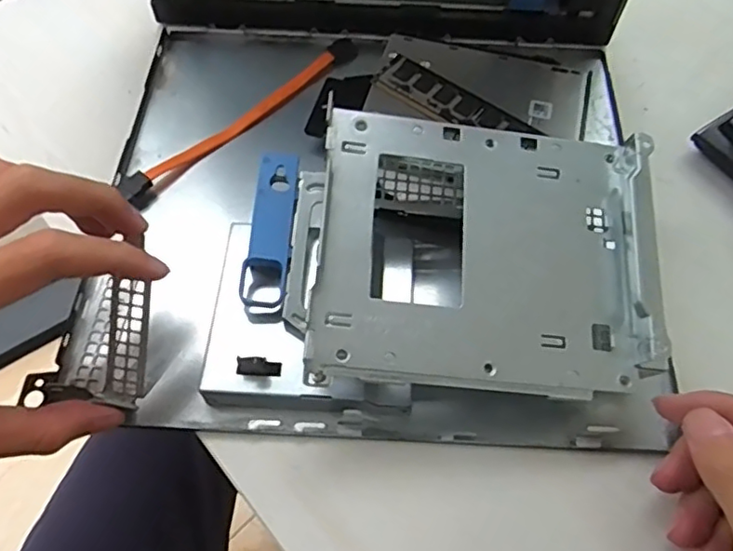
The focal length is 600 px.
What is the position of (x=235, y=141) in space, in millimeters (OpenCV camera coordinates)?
(-79, -82, 363)

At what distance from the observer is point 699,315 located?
0.312 meters

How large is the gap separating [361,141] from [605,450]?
0.595 ft

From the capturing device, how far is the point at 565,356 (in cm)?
25.9

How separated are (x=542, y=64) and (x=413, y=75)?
8.3cm

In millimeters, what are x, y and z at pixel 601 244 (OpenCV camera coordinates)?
(109, -14, 276)

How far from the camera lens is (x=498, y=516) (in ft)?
0.872

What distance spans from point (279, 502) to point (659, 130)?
1.026 feet

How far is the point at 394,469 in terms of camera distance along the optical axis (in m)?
0.270

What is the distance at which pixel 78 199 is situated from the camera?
0.792 feet

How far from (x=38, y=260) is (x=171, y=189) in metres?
0.138

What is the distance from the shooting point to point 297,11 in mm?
402

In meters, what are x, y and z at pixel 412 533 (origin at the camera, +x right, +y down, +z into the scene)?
(0.020, 0.112, 0.259)

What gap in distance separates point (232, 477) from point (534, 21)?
337 mm

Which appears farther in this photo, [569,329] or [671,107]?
[671,107]

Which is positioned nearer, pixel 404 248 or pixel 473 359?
pixel 473 359

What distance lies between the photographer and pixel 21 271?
0.212 m

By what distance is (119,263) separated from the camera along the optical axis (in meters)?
0.237

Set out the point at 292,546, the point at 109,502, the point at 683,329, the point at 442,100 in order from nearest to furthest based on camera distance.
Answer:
the point at 292,546, the point at 683,329, the point at 442,100, the point at 109,502

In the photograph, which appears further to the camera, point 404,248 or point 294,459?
point 404,248

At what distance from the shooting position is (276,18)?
1.328ft

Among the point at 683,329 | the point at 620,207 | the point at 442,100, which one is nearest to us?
the point at 620,207

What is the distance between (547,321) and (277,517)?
0.476 feet
